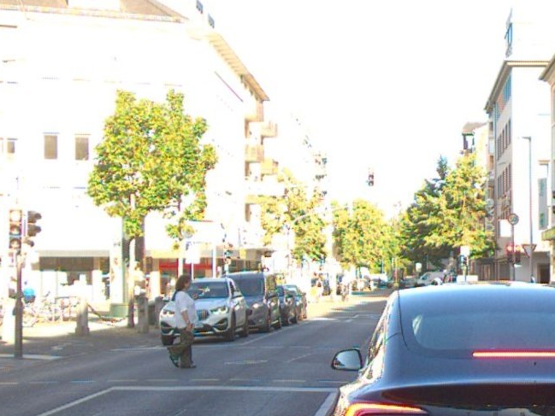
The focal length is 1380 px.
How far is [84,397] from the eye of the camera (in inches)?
731

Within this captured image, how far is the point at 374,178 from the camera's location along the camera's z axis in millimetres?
64819

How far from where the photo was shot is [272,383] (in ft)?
64.6

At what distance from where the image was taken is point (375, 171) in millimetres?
64832

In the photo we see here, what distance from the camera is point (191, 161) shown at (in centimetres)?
5275

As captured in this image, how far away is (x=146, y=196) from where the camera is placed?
54.4 metres

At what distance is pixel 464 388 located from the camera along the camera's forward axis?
561cm

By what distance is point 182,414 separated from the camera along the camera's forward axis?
1580 cm

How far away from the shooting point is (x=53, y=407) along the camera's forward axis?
17323 mm
